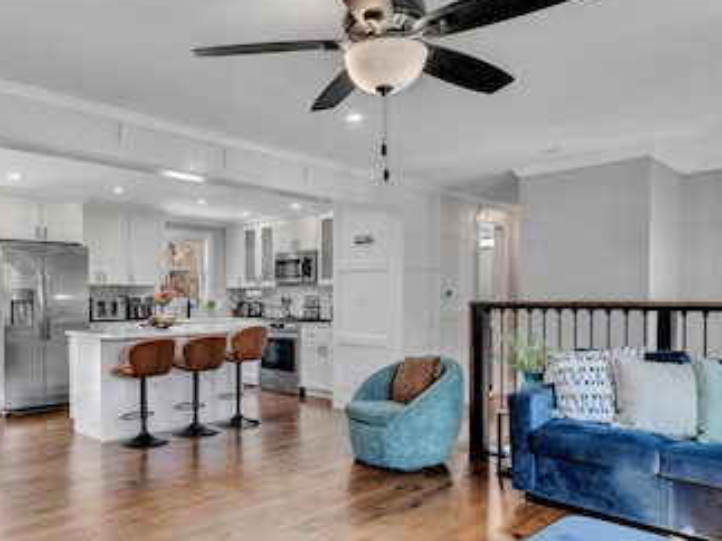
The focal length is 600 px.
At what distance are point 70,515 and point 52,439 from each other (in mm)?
1964

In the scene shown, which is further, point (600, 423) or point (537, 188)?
point (537, 188)

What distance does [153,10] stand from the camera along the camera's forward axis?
2621 mm

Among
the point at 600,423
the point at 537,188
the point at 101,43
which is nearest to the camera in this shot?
the point at 101,43

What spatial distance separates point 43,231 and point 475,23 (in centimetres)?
558

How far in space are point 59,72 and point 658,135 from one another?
4533 millimetres

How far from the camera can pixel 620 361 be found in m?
3.77

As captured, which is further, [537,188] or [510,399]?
[537,188]

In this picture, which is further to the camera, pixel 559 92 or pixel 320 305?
pixel 320 305

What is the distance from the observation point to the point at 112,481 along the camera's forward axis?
369 cm

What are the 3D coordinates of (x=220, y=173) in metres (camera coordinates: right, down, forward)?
(-1.12, -0.75, 4.61)

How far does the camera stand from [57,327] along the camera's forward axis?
6194 mm

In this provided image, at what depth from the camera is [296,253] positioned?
798 cm

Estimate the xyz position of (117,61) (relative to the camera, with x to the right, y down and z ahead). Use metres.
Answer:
(-1.32, -1.12, 3.11)

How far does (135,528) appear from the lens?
9.72 feet

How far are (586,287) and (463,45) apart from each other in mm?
3427

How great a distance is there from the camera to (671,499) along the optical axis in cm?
328

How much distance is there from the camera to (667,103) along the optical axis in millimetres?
4503

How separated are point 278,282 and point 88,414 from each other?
3.67m

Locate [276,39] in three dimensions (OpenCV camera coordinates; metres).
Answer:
(-0.44, -1.14, 3.00)

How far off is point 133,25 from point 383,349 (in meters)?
4.43

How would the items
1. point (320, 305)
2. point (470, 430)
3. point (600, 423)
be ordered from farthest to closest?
point (320, 305) > point (470, 430) > point (600, 423)

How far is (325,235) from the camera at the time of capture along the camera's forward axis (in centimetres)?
773
